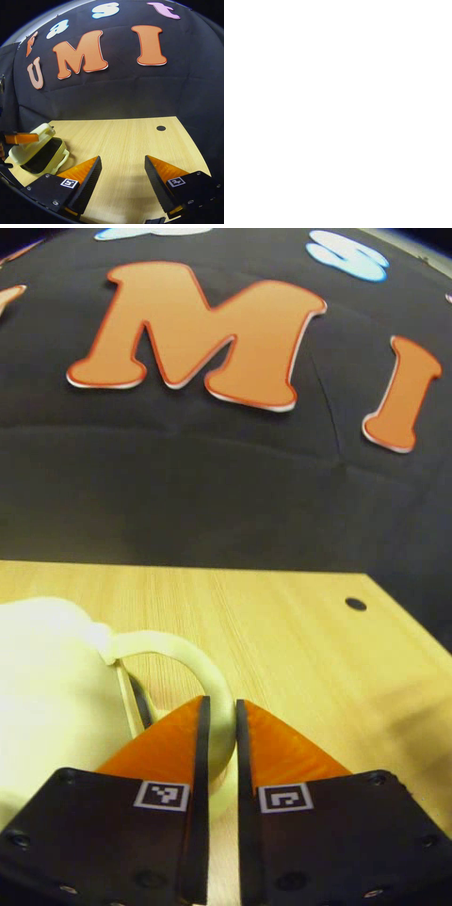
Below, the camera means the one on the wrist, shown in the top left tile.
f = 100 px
Prompt: Along the viewing direction, how far away is the counter at pixel 126,146? Tell me briefly.
Response: It's roughly 43.6 centimeters from the lens.

Prompt: the depth at the point at 70,119? Tell me briefly.
Response: Maybe 79.6 centimeters.

Prompt: At what distance from the camera does the point at 65,57 appear? Tell me briefly.
Response: The depth is 48.9 centimeters.

Prompt: How far away from the viewer does the point at 91,82 sit? Tell me briefly.
Response: Its depth is about 56.1 centimeters.

Prompt: What is the depth value of the point at 189,65? Tell me briefly.
Response: 36.0 centimeters or so.

Prompt: What distance separates the point at 56,73 from the camera? Tell me briefly.
Response: Depth: 56.3 centimeters.

